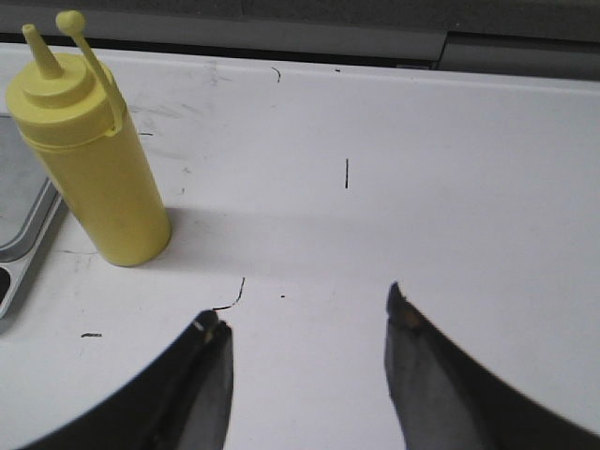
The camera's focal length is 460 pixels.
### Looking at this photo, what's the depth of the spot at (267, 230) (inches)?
The camera is 16.2 in from the spot at (267, 230).

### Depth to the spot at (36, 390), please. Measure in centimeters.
That's 32.8 cm.

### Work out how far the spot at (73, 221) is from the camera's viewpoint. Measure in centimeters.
It's about 41.0 cm away.

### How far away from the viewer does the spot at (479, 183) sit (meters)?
The depth is 0.445 m.

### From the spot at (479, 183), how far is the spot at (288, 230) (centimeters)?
About 19.1 cm, straight-line.

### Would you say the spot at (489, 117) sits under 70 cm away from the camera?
yes

